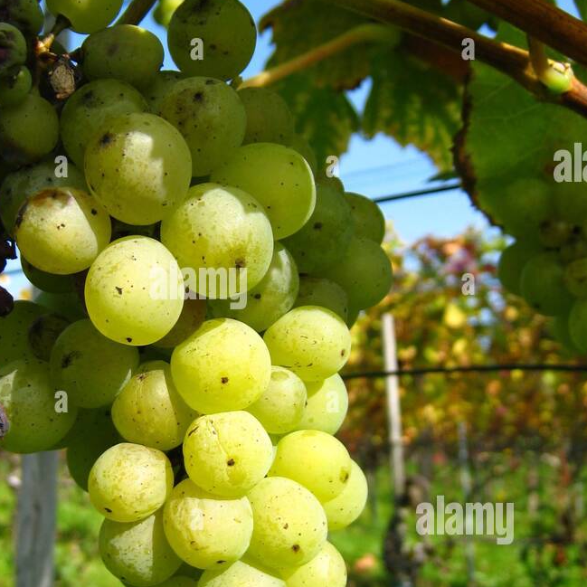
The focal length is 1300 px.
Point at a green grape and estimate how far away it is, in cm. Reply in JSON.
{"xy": [219, 240], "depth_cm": 19.6}
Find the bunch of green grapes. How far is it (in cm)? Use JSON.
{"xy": [190, 330], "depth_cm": 20.9}
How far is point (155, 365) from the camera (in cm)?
21.2
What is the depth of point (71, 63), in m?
0.199
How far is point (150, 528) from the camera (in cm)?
20.9
